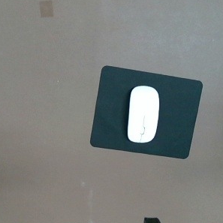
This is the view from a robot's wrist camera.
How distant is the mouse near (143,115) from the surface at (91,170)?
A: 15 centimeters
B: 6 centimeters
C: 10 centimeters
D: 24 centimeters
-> A
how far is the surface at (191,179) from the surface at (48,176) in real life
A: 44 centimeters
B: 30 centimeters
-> B
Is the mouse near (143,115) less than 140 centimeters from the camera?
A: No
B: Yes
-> B
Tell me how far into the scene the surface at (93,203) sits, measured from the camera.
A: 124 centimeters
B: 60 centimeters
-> B
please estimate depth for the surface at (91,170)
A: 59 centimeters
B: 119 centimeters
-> A
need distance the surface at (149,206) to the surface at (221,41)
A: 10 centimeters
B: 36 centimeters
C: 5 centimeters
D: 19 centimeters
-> B
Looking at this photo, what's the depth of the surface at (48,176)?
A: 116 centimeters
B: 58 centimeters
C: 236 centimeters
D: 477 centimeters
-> B
